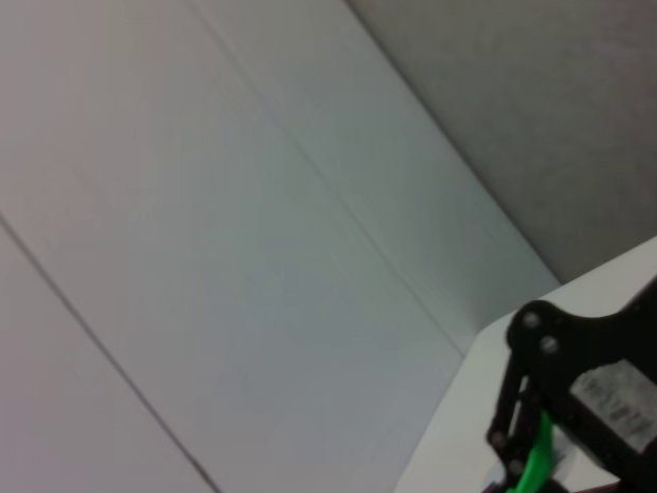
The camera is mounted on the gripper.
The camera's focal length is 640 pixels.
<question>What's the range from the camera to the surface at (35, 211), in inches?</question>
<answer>Roughly 18.2 inches</answer>
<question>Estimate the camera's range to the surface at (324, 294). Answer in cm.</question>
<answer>Roughly 62.5 centimeters</answer>
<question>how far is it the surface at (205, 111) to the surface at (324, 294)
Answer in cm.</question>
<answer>Roughly 21.0 centimeters</answer>
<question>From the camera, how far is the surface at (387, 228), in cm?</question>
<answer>Roughly 73.9 centimeters</answer>
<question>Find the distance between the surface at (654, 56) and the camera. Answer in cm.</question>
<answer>Roughly 75.9 centimeters</answer>
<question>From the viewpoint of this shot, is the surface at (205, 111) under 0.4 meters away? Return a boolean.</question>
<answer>False</answer>
